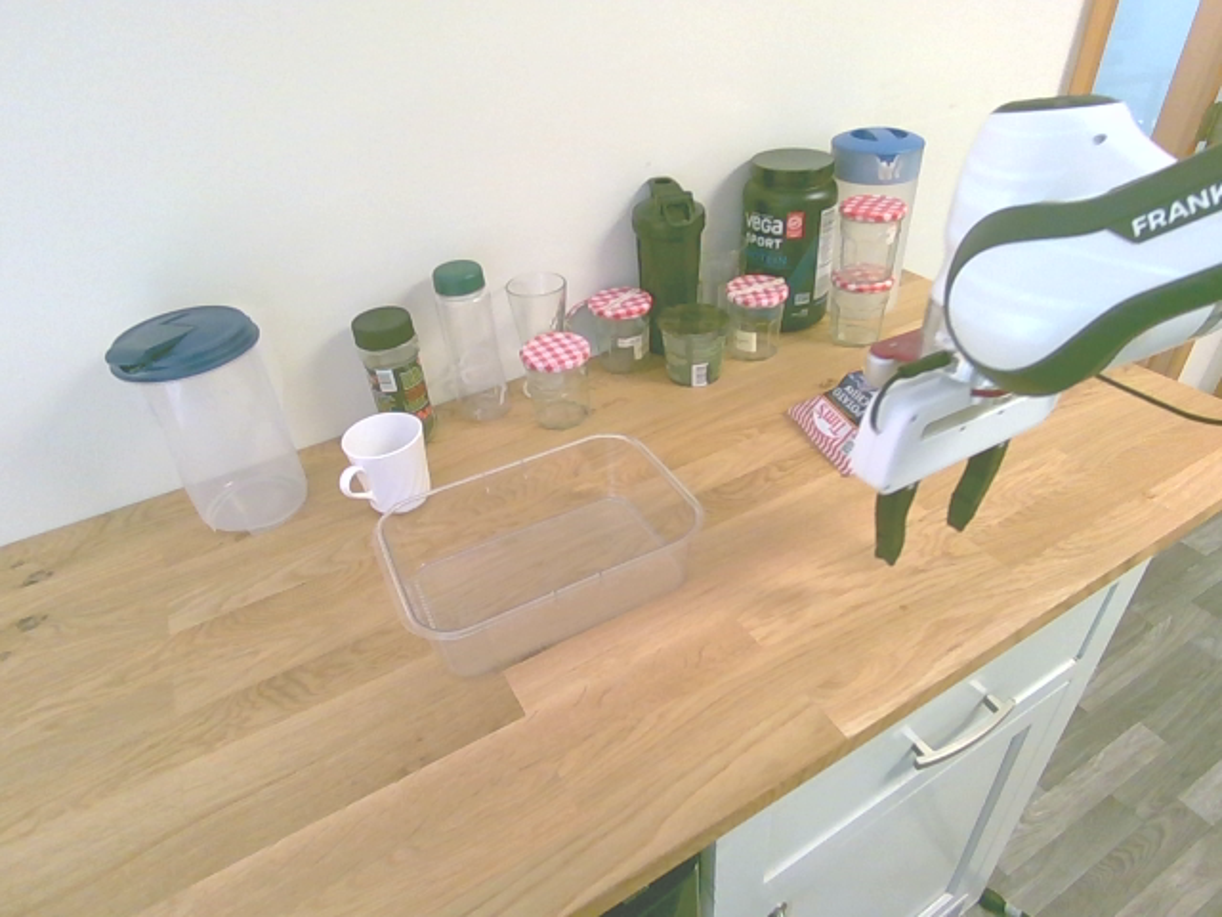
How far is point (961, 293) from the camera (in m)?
0.39
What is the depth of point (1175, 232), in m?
0.31
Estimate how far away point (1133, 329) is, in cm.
33.9
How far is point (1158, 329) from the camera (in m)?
0.37
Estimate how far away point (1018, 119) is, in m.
0.43
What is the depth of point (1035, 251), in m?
0.36
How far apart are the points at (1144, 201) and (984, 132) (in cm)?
16.6
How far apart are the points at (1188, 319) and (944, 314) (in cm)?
14.9
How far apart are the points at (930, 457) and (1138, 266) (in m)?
0.23
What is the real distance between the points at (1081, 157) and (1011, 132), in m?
0.04
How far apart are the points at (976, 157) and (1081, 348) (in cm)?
17.2
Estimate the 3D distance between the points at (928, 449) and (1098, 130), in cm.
21.9
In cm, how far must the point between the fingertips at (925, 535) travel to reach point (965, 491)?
5.1
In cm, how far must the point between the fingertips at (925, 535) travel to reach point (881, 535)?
5.4
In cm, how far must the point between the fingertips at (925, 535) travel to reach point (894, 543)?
5.5
